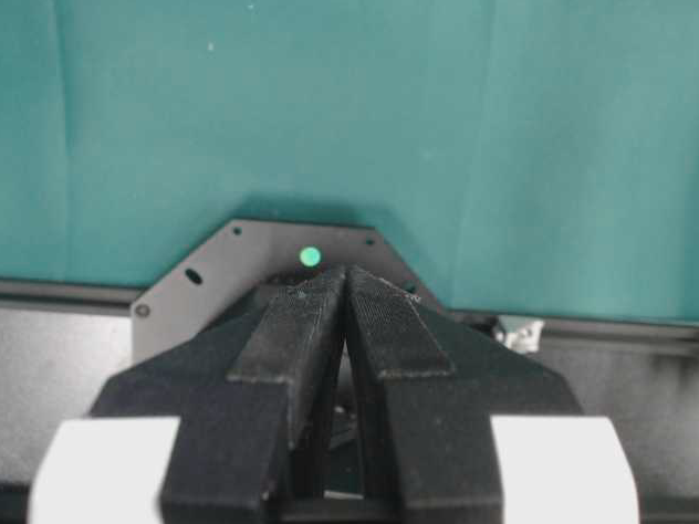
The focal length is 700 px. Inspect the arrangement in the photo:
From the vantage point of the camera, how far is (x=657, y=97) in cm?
42.3

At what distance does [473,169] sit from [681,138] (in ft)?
0.42

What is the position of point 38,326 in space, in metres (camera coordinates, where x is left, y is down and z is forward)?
(0.208, 0.043, 0.467)

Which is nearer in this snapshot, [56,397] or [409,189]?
[409,189]

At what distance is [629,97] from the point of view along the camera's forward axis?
0.42 meters

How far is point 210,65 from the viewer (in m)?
0.41

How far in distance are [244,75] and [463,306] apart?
0.20m

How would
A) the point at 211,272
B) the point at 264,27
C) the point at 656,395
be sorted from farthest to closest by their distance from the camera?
the point at 656,395, the point at 211,272, the point at 264,27

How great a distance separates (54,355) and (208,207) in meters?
0.15

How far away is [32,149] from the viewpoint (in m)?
0.42

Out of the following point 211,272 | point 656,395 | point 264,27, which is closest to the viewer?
point 264,27

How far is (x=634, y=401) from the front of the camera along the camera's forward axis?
1.641 ft

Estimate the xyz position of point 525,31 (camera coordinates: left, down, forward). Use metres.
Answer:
(-0.102, -0.133, 0.406)

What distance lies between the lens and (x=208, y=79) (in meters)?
0.41

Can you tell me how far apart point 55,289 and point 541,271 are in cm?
31.7

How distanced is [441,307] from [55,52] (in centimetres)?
28.0

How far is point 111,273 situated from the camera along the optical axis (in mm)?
453

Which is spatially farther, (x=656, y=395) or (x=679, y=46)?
(x=656, y=395)

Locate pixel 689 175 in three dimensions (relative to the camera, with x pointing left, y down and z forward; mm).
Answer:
(-212, -54, 441)

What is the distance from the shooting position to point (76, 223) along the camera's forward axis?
1.442ft

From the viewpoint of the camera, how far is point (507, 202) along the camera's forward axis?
444mm

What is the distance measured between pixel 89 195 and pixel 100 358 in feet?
0.38

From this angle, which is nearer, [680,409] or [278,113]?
[278,113]
